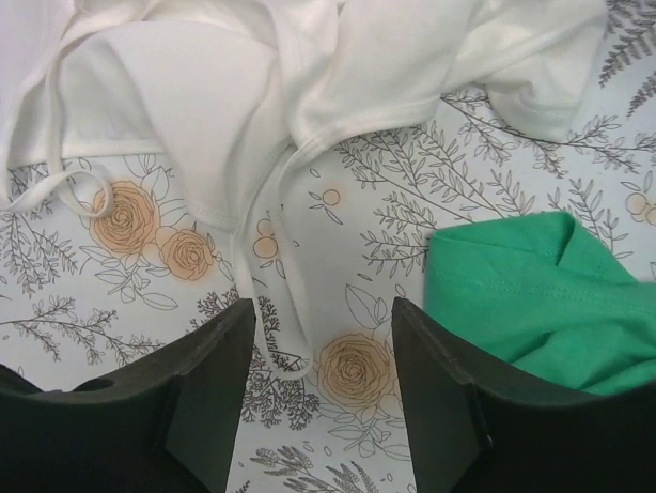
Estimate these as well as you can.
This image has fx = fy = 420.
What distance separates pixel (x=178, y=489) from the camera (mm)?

76 mm

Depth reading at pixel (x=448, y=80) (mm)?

197 mm

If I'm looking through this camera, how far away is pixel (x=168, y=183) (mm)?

220 mm

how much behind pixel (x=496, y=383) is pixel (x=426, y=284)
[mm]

130 mm

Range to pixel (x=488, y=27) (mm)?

194 mm

